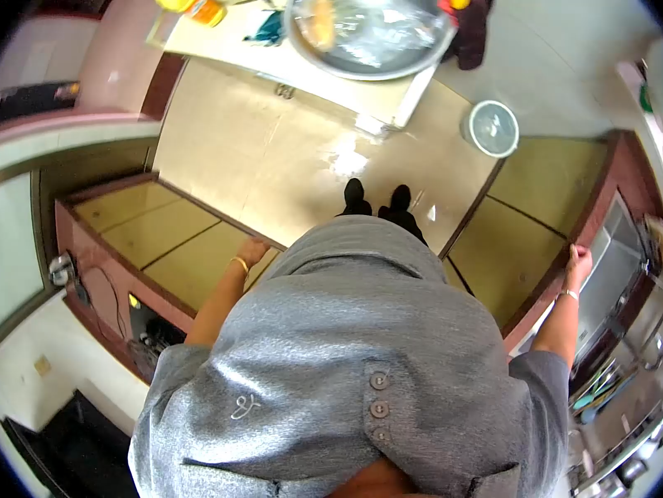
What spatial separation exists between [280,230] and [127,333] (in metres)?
0.97

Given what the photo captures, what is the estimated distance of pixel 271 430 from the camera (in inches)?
4.82

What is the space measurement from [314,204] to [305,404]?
123.2 cm

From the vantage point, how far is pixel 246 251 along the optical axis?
1.827 feet

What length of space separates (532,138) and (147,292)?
5.271 feet

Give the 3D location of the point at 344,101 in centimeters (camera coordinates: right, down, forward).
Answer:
(2.9, -34.4, 52.7)

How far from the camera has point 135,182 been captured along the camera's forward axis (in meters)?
1.25

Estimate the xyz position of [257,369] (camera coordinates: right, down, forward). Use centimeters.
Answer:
(-5.2, 8.3, 15.8)

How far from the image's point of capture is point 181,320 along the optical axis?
65.8 cm

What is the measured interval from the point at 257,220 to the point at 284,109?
632 mm

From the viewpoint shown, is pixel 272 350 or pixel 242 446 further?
pixel 272 350

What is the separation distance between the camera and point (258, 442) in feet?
0.39

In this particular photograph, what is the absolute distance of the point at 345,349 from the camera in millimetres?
168

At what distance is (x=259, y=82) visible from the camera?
44.70 inches

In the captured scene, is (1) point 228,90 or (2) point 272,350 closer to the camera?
(2) point 272,350

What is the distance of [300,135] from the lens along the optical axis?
1198 mm

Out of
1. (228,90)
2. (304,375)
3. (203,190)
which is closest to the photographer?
(304,375)

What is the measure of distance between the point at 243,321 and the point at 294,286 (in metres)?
0.05

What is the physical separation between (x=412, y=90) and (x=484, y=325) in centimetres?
42.8

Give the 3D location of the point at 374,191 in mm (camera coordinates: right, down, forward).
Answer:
(215, -289, 1256)

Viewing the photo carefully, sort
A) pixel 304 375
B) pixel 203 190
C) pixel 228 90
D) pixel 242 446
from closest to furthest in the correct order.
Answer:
pixel 242 446
pixel 304 375
pixel 228 90
pixel 203 190

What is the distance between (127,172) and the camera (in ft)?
4.07
